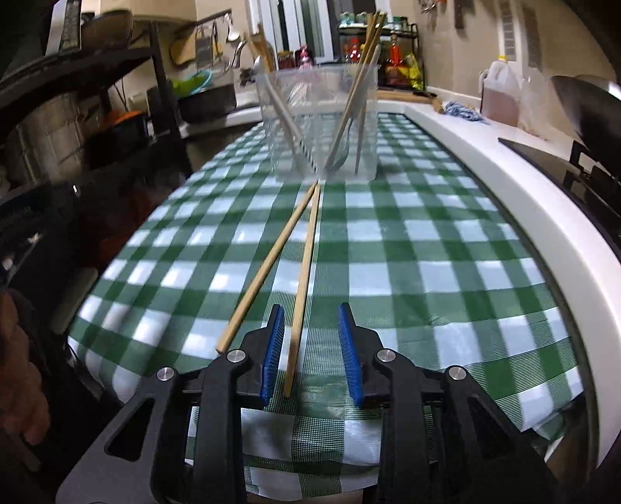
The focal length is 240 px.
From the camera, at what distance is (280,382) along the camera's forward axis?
124mm

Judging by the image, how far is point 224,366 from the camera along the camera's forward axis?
2.80 inches

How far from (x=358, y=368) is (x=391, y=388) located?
1.5cm

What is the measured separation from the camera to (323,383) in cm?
12.2

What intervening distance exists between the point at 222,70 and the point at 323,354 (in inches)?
58.31

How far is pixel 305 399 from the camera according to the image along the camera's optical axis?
11.5 cm

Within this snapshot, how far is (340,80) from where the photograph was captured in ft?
0.703

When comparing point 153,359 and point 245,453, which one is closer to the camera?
point 245,453

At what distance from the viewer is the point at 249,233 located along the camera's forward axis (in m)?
0.236

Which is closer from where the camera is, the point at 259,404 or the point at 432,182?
the point at 259,404

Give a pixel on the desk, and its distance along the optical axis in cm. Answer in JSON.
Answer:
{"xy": [427, 240], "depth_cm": 19.9}

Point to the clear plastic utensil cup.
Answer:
[318,124]

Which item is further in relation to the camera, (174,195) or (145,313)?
(174,195)

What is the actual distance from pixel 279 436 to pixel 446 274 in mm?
164

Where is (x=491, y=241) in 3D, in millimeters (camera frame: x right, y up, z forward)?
(181, 12, 187)

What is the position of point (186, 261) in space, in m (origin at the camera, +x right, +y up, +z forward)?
(-0.124, -0.007, 0.216)

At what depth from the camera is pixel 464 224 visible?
211 mm

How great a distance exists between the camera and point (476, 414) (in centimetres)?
4.8

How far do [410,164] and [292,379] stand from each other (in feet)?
1.117
